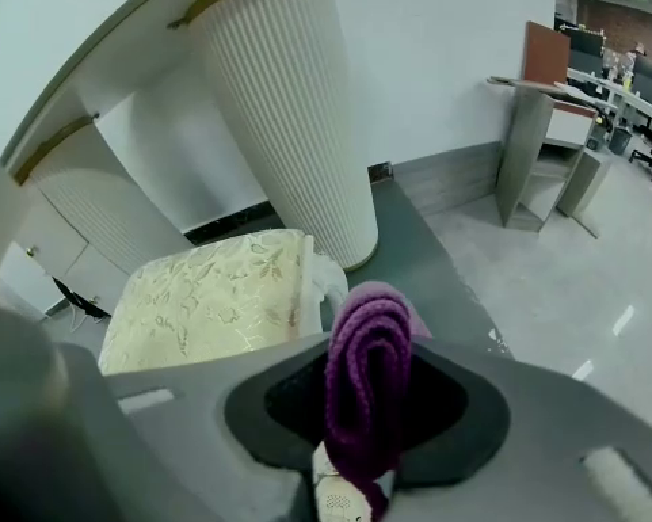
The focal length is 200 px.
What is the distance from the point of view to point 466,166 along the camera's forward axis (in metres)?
0.855

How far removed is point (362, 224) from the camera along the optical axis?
544 millimetres

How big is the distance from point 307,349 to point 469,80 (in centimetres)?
108.9

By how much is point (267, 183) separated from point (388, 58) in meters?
0.638

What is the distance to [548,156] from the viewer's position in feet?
1.523

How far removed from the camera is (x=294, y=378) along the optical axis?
76 mm

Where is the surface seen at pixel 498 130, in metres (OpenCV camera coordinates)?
(0.900, -0.685, 0.700)

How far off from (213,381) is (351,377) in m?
0.055

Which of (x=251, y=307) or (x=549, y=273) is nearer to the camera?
(x=251, y=307)

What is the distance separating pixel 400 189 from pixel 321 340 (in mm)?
878

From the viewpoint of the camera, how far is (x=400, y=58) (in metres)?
0.486

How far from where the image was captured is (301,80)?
24.3 centimetres

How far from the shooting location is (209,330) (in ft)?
0.591

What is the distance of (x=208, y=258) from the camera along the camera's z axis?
242mm

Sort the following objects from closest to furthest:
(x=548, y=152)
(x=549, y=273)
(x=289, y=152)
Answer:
(x=289, y=152) < (x=548, y=152) < (x=549, y=273)

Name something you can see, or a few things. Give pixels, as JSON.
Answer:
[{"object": "folded purple cloth", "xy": [368, 368]}]

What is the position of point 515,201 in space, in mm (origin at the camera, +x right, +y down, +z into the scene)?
(907, -267, 688)
